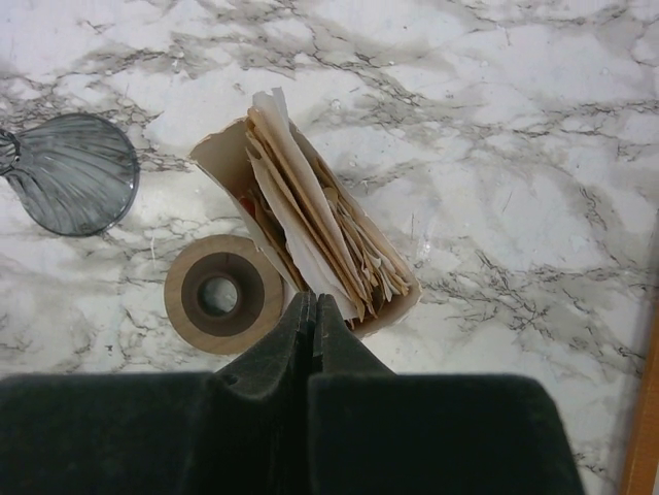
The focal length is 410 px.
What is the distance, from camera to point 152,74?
0.35 meters

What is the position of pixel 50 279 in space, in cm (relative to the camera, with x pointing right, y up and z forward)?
(-24.9, -2.6, 35.2)

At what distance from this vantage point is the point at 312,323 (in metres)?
0.11

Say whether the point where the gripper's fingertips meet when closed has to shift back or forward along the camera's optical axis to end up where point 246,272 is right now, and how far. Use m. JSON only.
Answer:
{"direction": "forward", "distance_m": 0.184}

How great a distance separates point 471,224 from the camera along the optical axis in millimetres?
344

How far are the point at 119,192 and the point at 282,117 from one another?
9.92 inches

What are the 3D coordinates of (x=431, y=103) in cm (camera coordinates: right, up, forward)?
(8.6, 12.6, 34.7)

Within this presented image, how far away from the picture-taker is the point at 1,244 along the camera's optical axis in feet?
1.16

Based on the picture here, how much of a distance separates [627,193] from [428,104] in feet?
0.61

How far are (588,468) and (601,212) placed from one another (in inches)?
8.57

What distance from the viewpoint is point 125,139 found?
0.35 m

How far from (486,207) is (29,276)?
1.326 ft

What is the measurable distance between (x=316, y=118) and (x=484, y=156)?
14.8 centimetres

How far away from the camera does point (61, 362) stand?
1.151 feet

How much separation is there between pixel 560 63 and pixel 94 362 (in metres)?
0.48

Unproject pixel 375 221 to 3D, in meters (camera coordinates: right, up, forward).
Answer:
(0.036, 0.025, 0.346)

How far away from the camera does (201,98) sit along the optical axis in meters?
0.35

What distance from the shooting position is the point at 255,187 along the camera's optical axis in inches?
8.66

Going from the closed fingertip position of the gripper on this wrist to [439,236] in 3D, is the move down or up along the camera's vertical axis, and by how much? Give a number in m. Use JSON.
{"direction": "up", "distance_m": 0.031}

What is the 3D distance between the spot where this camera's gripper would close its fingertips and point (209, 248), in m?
0.21

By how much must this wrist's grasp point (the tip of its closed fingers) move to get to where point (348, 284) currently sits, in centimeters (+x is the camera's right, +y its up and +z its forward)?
(1.4, 0.3, 4.7)

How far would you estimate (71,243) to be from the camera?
0.35 metres
